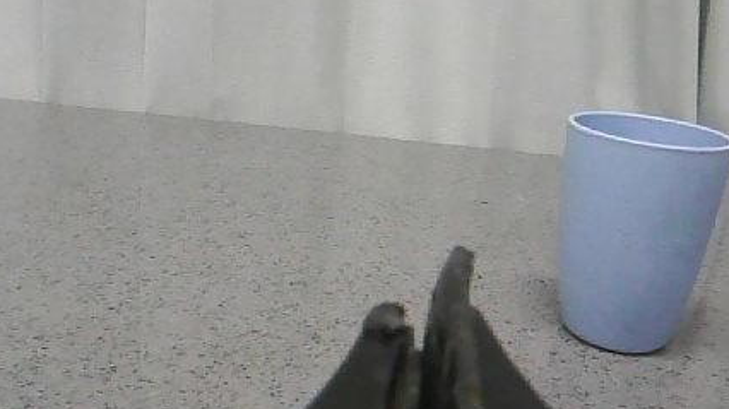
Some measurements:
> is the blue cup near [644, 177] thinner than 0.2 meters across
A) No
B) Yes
B)
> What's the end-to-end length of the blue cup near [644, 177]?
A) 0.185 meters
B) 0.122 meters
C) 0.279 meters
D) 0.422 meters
B)
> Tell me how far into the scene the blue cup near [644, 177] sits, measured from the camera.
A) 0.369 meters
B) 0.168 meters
A)
